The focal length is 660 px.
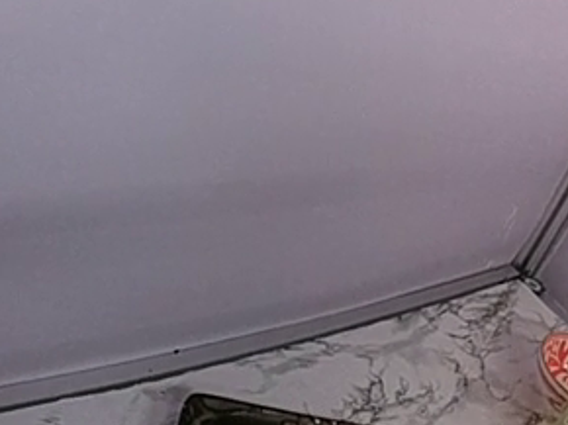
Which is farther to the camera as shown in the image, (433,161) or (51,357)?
(433,161)

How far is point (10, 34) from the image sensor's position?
336mm

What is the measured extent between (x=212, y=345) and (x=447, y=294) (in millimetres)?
314

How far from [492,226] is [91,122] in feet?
1.803

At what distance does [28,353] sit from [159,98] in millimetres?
240

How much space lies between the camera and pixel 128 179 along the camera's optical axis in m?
0.447

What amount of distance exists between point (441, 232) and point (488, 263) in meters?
0.170

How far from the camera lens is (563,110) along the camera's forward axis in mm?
718

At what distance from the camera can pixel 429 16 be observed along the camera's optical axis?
0.504m

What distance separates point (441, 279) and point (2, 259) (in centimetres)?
54.7

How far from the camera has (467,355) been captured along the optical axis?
686mm

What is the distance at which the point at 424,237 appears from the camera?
28.19 inches

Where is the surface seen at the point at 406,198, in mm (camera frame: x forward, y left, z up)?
(646, -121, 13)

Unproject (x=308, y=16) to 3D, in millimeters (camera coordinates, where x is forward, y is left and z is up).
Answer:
(441, -16, 134)

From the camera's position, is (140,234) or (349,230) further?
(349,230)

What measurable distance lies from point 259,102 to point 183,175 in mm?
76

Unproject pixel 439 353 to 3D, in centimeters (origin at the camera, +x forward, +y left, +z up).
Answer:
(67.7, -16.4, -15.0)

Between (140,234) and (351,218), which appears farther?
(351,218)

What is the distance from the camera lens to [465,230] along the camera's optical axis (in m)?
0.761

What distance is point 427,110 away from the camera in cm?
57.8

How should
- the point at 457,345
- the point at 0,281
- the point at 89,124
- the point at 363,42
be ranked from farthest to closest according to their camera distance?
1. the point at 457,345
2. the point at 363,42
3. the point at 0,281
4. the point at 89,124

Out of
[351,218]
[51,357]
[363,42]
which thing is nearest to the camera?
[363,42]

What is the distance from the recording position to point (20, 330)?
0.479 meters
